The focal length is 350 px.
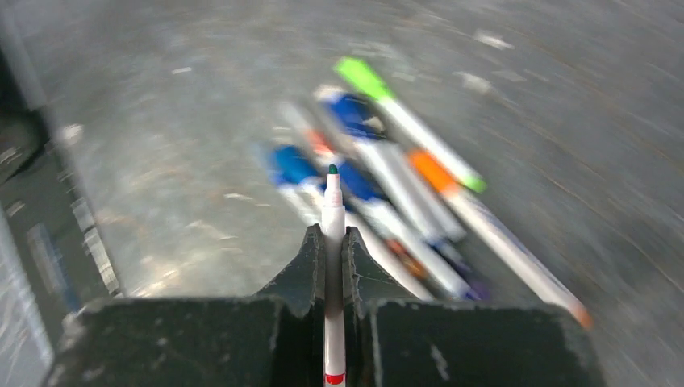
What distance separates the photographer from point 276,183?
0.812 feet

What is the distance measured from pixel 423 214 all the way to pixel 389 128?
5.8cm

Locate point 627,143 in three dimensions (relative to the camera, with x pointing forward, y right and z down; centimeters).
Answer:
(17.4, 14.5, -2.6)

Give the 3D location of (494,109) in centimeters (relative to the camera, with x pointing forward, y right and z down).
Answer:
(19.6, 8.7, -4.8)

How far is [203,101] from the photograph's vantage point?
27.0 cm

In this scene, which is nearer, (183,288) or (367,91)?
(367,91)

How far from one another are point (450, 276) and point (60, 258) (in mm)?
362

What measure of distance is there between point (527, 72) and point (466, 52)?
1.37 inches

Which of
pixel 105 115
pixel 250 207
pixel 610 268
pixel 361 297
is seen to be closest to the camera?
pixel 361 297

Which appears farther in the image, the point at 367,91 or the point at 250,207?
the point at 250,207

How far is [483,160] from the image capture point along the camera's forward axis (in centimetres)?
19.8

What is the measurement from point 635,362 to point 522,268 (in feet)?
0.231

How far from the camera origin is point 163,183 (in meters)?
0.287

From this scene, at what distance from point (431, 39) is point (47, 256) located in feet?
1.309

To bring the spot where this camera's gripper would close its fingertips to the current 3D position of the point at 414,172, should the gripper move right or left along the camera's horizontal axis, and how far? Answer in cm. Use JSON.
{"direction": "right", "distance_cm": 4.5}

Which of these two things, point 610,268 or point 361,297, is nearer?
point 361,297

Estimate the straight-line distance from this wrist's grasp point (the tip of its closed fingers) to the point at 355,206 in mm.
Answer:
72

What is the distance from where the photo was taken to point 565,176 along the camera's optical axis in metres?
0.184

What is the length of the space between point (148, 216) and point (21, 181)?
0.176 m

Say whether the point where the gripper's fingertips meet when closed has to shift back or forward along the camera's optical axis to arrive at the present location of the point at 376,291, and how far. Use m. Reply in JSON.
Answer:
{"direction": "back", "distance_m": 0.069}

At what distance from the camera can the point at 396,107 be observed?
0.206 metres

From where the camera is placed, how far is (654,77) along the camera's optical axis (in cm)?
17.0

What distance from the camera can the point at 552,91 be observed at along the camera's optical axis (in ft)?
0.608

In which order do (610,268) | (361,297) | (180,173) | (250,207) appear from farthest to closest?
(180,173), (250,207), (610,268), (361,297)

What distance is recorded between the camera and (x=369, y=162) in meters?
0.221

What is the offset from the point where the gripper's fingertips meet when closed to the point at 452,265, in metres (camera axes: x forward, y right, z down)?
(0.047, 0.065, 0.023)

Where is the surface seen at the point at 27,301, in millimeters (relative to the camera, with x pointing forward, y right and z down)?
(354, -321, 110)
